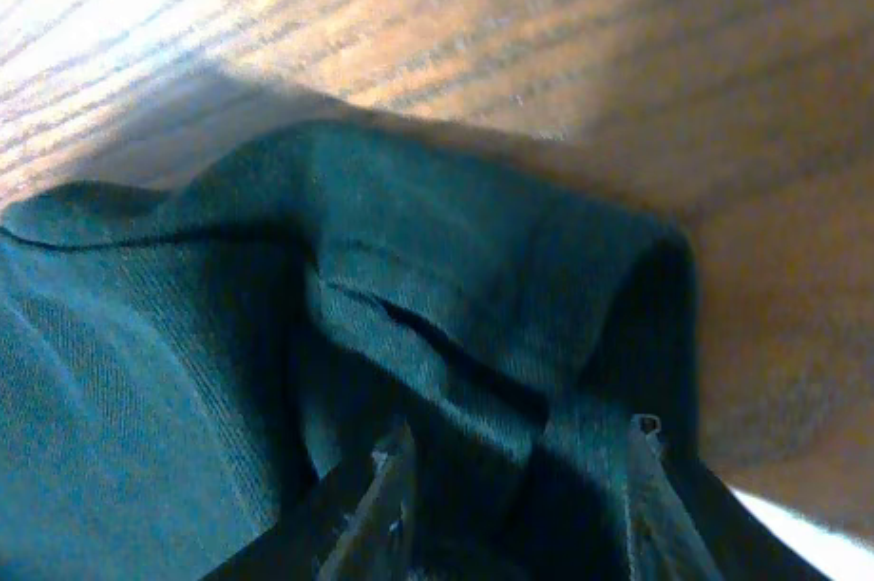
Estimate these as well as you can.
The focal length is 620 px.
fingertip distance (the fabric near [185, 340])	5.7 cm
